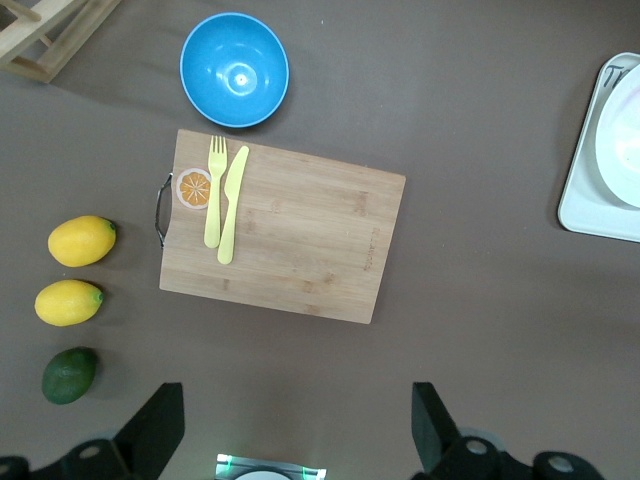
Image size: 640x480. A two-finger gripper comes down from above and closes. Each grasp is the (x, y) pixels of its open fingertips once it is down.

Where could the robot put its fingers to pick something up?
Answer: [[71, 212], [101, 266]]

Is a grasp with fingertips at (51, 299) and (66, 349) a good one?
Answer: No

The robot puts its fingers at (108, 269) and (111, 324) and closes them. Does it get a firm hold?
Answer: No

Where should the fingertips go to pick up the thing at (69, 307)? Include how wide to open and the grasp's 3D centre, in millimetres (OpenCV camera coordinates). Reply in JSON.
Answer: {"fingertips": [[68, 273], [77, 326]], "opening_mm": 82, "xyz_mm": [-366, 82, 563]}

